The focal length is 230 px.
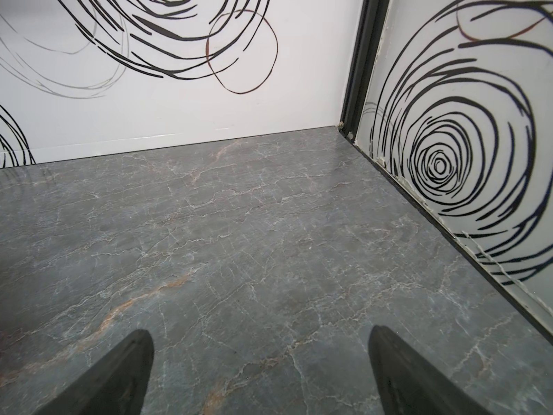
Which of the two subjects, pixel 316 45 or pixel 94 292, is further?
pixel 316 45

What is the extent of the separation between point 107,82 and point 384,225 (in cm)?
46.8

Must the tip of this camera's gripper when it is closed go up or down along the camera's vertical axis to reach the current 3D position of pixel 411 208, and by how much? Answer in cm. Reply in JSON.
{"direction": "up", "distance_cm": 4.9}

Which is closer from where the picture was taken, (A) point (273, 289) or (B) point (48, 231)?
(A) point (273, 289)

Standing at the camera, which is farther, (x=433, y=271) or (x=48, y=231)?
(x=48, y=231)

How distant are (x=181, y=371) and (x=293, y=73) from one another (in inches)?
17.58

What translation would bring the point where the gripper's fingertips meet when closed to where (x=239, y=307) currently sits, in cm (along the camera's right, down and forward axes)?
(-2.5, 3.3, 11.0)

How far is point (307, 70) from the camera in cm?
43.4

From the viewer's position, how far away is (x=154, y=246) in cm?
24.9

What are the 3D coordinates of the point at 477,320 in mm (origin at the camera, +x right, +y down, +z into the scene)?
(164, 86, 203)

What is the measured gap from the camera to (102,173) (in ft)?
1.141

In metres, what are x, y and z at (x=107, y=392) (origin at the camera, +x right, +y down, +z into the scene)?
(-0.050, 0.050, 0.064)

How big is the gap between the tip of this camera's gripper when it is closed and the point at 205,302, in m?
0.129

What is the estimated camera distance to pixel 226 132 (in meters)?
0.461

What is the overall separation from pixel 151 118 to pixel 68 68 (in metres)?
0.131

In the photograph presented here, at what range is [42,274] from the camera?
21.9cm

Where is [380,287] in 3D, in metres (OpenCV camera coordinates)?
(0.094, 0.069, 0.221)

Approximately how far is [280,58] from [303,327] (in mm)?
404

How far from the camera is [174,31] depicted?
353mm

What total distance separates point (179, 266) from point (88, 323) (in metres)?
0.083

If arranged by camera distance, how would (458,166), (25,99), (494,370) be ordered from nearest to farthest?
(494,370) < (458,166) < (25,99)

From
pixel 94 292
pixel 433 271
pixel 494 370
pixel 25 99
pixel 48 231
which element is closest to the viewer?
pixel 494 370

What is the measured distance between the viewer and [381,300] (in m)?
0.213

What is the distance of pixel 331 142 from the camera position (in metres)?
0.422

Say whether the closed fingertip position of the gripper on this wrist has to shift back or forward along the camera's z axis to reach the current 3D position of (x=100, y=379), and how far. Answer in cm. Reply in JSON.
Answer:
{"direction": "back", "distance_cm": 3.1}

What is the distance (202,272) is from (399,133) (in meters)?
0.369

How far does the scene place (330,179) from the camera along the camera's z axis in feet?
1.119
